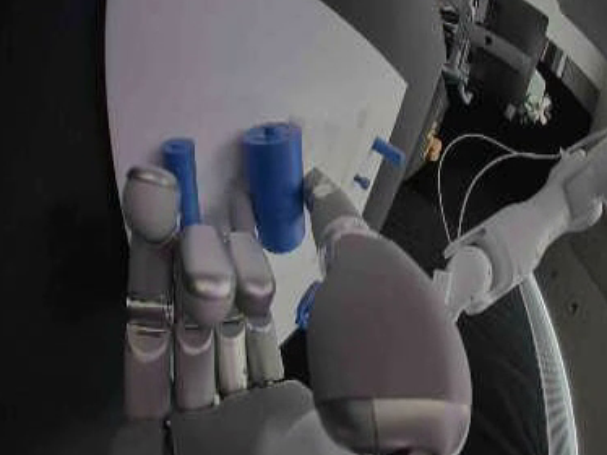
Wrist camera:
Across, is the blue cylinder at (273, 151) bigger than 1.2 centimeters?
Yes

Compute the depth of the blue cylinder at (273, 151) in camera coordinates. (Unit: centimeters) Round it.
11 centimeters.

